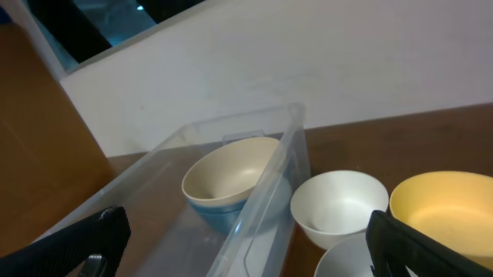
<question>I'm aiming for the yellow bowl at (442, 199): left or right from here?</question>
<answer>Right</answer>
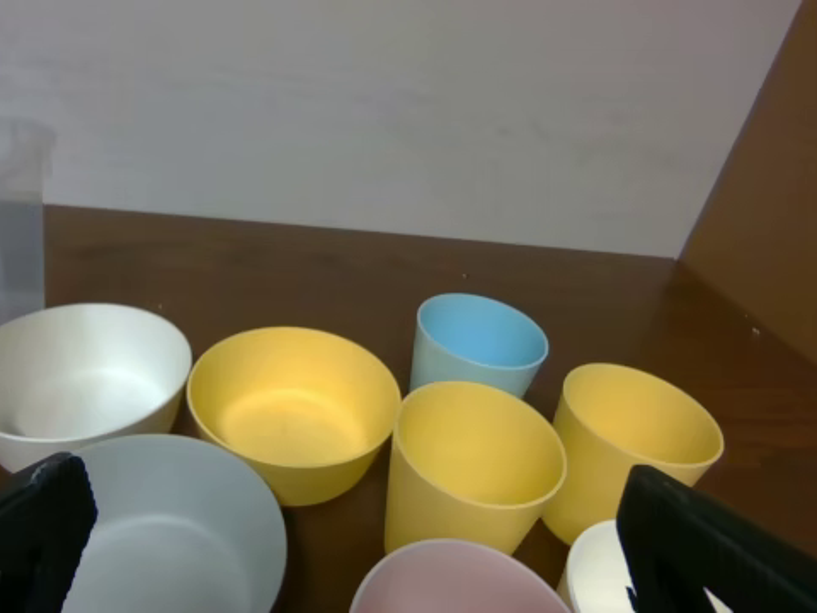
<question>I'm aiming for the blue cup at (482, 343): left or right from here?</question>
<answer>Right</answer>
